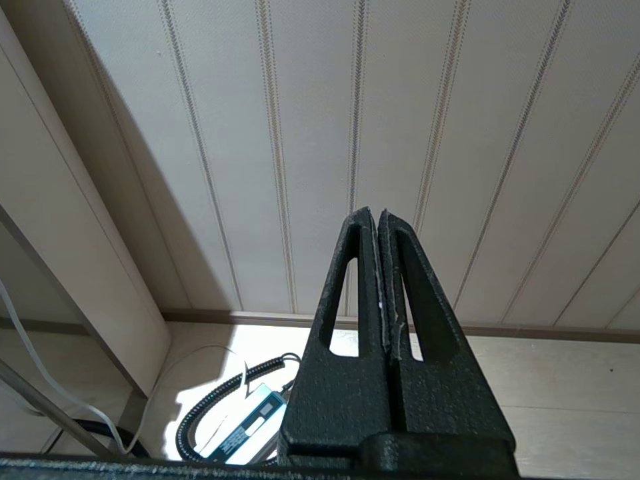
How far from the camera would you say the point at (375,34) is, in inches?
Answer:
Looking through the camera, the point at (375,34) is about 21.4 inches away.
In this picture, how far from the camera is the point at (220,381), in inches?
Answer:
From where the picture was taken, the point at (220,381) is about 39.8 inches away.
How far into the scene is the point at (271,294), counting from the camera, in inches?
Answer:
The point at (271,294) has a depth from the camera of 40.6 inches.
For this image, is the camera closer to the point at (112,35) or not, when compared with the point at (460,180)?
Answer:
Yep.
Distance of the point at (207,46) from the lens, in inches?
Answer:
The distance between the camera and the point at (207,46) comes out to 22.9 inches.
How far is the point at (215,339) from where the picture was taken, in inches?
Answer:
The camera depth at the point at (215,339) is 42.7 inches.
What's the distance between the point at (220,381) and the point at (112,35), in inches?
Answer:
The vector from the point at (220,381) to the point at (112,35) has a length of 29.4 inches.
